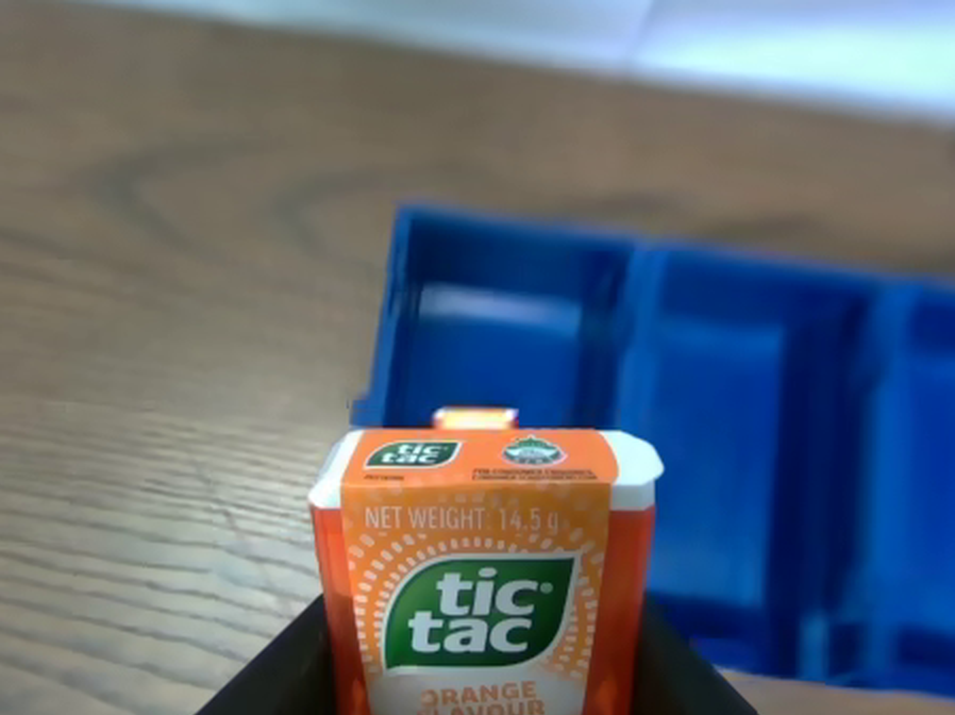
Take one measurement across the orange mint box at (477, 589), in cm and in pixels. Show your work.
Actual size ≈ 3.6 cm
Edge pixels: (324, 589), (643, 589)
Size in pixels = 643 − 324 = 319 px
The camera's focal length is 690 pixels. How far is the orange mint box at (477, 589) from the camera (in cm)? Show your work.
Distance = focal length × actual size ÷ size in pixels = 690 × 3.6 ÷ 319 = 7.8 cm
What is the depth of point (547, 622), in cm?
7.7
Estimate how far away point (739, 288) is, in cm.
29.3
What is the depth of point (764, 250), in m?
0.357
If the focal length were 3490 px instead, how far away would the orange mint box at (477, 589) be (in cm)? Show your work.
Distance = focal length × actual size ÷ size in pixels = 3490 × 3.6 ÷ 319 = 39.4 cm
